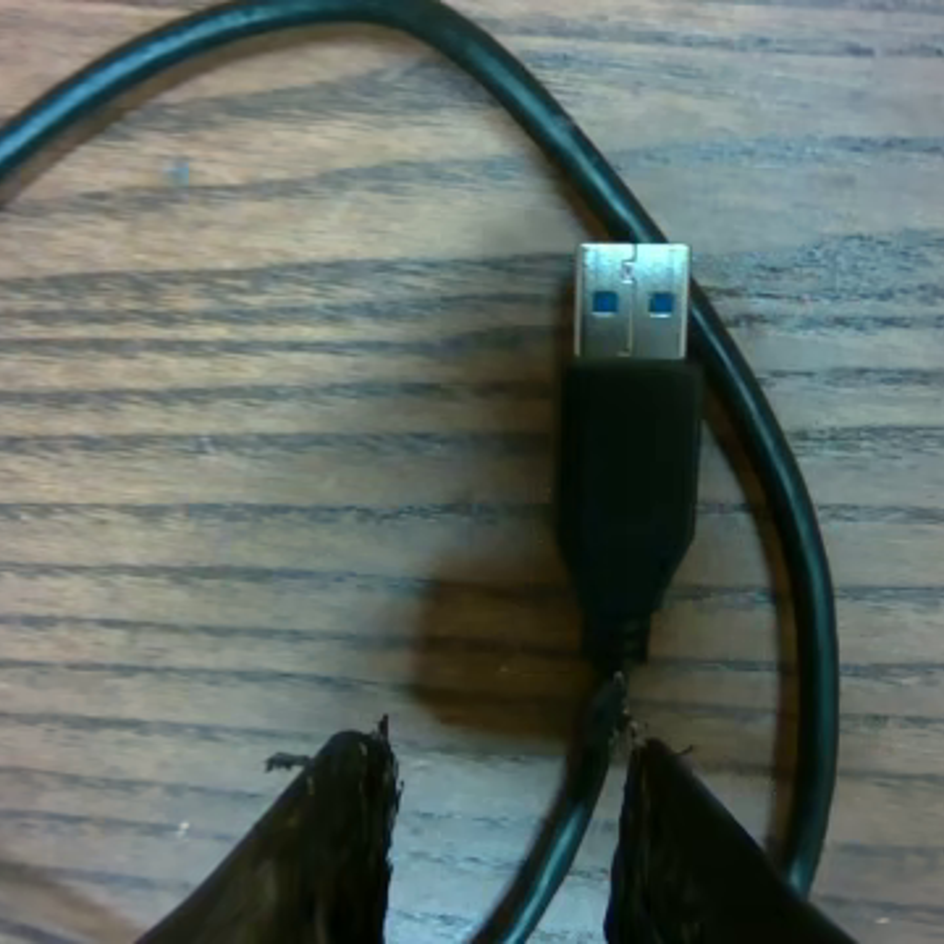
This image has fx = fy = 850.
Test: the black plug at (633, 389) width greater than 3 cm? Return JSON. -> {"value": false}
Give the true size of the black plug at (633, 389) along its longest axis. Measure in centimetres. Roughly is fine. Return JSON. -> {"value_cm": 5}
